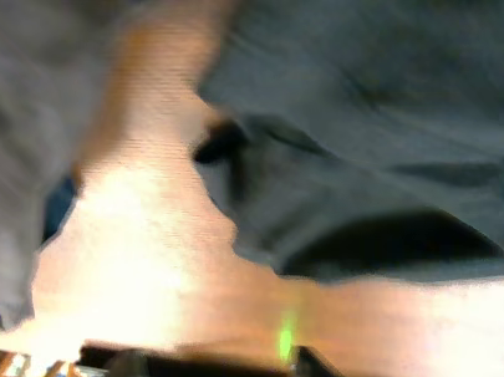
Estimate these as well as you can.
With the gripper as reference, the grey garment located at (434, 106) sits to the right.
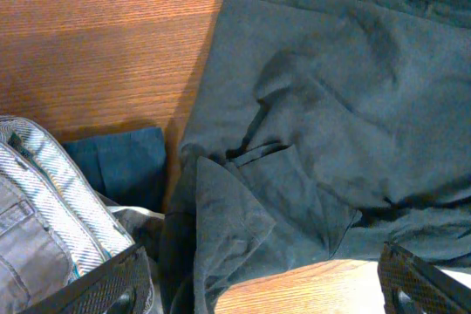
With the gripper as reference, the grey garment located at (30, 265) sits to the left.
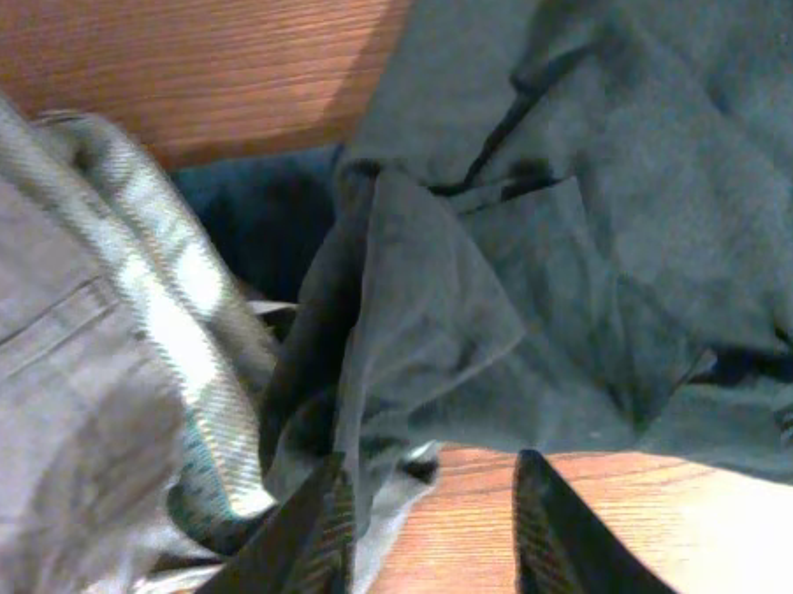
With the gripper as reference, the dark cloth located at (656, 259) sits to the right.
